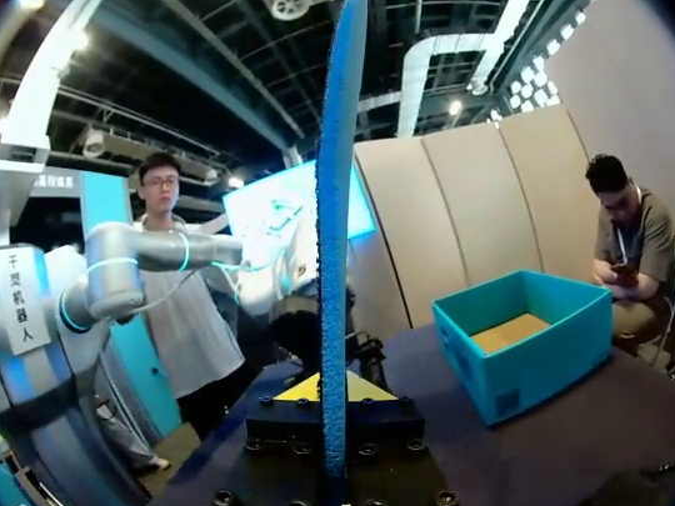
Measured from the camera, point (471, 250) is 204.6 cm away.
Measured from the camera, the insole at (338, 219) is 6.8 cm away.
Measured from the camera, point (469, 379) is 39.0 cm away.
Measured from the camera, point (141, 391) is 168.1 cm away.
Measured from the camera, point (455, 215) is 205.7 cm away.
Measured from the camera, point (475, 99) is 496.8 cm away.
